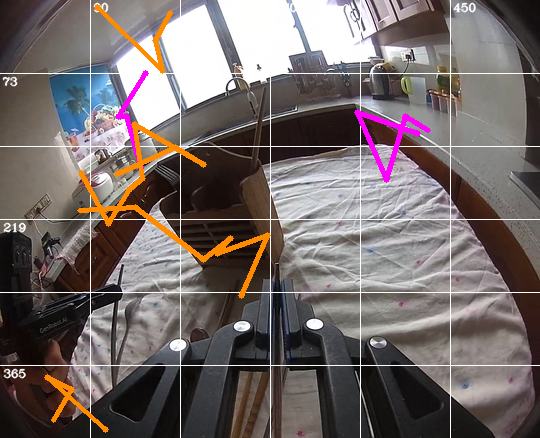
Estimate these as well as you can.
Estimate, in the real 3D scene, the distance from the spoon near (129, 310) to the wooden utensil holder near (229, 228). 26.1 centimeters
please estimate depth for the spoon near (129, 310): 29.6 centimeters
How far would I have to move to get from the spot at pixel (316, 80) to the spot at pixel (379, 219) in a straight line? 139.7 centimeters
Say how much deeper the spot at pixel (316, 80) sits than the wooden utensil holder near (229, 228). 93.5 centimeters
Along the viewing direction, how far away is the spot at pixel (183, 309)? 28.2 centimeters
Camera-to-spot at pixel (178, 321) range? 26.5 centimeters
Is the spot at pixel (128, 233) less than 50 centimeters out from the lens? no
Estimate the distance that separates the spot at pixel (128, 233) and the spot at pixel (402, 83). 176.6 centimeters
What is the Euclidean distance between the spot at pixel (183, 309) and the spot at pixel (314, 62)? 164.2 centimeters
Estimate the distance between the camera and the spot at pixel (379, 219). 30.6 centimeters
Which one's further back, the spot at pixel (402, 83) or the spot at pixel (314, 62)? the spot at pixel (314, 62)
